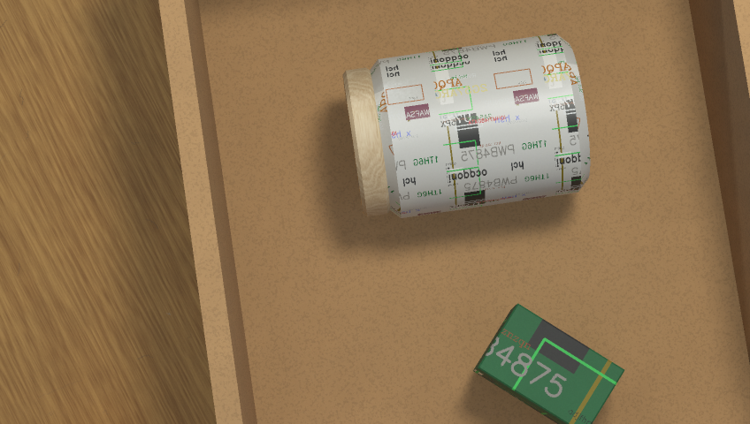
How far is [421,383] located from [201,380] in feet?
0.402

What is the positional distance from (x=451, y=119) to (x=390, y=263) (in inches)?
4.49

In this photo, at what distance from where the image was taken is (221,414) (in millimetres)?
972

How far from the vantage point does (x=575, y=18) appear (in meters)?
1.112

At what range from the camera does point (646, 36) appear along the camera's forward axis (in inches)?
43.74

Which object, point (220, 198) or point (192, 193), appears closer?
point (192, 193)

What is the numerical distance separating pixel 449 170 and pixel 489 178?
2.2 centimetres

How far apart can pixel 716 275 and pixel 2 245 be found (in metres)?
0.400

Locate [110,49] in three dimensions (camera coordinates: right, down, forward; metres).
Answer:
(-0.150, -0.092, 1.116)

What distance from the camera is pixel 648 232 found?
1.099 meters

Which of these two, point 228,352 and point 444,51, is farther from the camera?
point 444,51

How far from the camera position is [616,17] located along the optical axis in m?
1.112

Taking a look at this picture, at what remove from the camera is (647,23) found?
43.78 inches

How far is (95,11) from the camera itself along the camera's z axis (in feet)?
3.668

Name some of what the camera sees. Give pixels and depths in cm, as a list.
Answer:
- box (547, 368): 103.6 cm

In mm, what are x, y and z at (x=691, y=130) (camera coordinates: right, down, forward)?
(178, -46, 1105)

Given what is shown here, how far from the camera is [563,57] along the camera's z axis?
1029mm

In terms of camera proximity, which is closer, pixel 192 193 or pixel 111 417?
pixel 192 193
